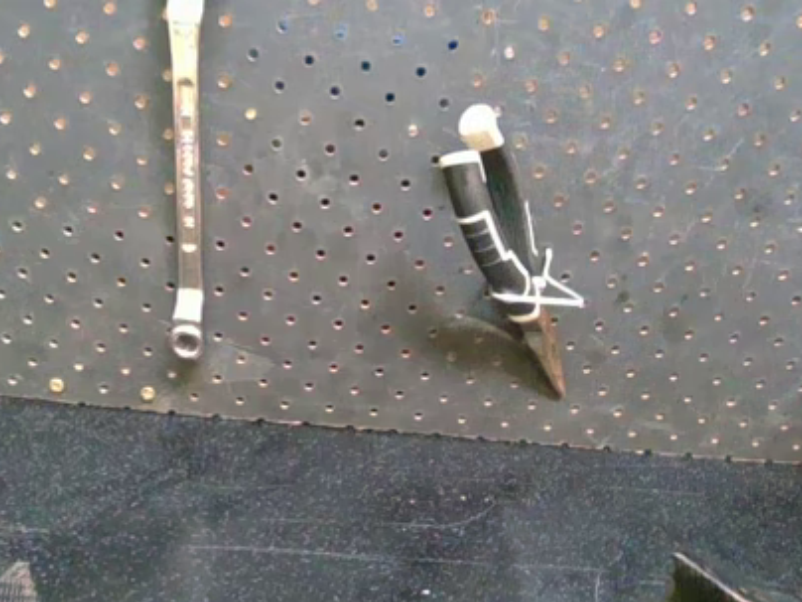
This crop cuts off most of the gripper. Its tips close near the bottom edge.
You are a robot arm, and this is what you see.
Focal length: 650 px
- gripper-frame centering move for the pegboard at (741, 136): Right 18.0 cm / up 3.3 cm.
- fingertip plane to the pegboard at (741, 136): 26.5 cm.
